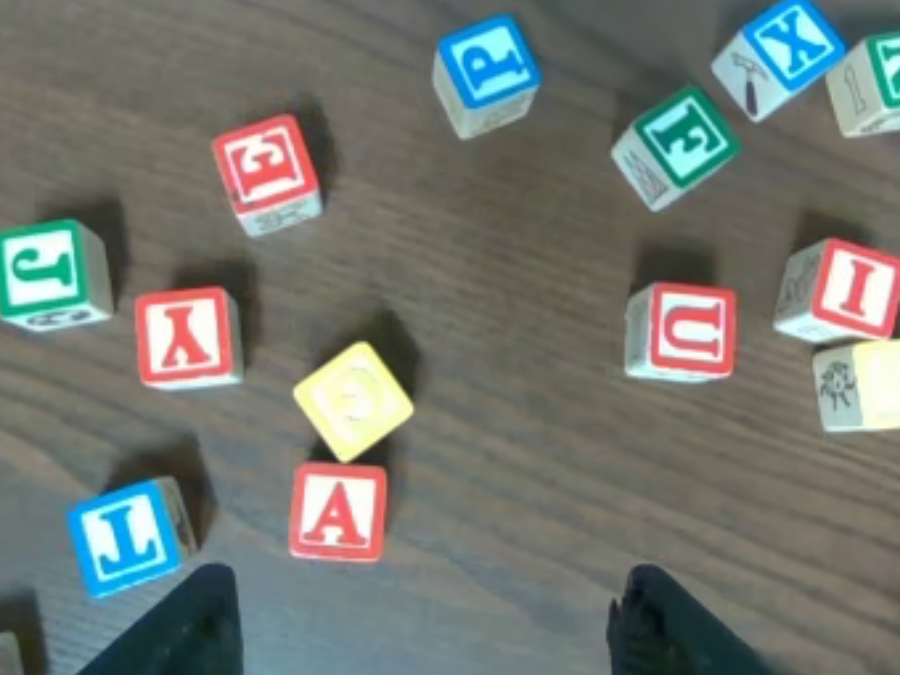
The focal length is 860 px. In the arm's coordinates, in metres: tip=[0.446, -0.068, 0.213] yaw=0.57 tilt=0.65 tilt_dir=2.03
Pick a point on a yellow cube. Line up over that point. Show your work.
Yellow cube: at (358, 395)
Spot straight below the gripper: (371, 520)
Error right in the image ≈ -0.005 m
Error up in the image ≈ 0.041 m
Image right, in the arm's axes = (cos(yaw), sin(yaw)) = (cos(0.57), sin(0.57)) = (0.842, 0.540)
Image up, in the arm's axes = (-sin(yaw), cos(yaw)) = (-0.540, 0.842)
Move = error right × image right + error up × image up = -0.005 × (0.842, 0.540) + 0.041 × (-0.540, 0.842) = (-0.026, 0.032) m
Target = tip + move = (0.446, -0.068) + (-0.026, 0.032) = (0.420, -0.036) m
Length of the move = √((-0.026)² + 0.032²) = 0.041 m
Already lined up (within 0.02 m)? 0.041 ≥ 0.02, so no
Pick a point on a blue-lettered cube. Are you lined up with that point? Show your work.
Blue-lettered cube: at (133, 536)
Spot straight below the gripper: (371, 520)
Error right in the image ≈ -0.076 m
Error up in the image ≈ -0.005 m
Image right, in the arm's axes = (cos(yaw), sin(yaw)) = (cos(0.57), sin(0.57)) = (0.842, 0.540)
Image up, in the arm's axes = (-sin(yaw), cos(yaw)) = (-0.540, 0.842)
Move = error right × image right + error up × image up = -0.076 × (0.842, 0.540) + (-0.005) × (-0.540, 0.842) = (-0.061, -0.045) m
Target = tip + move = (0.446, -0.068) + (-0.061, -0.045) = (0.385, -0.113) m
Length of the move = √((-0.061)² + (-0.045)²) = 0.076 m
Lined up (within 0.02 m)? 0.076 ≥ 0.02, so no
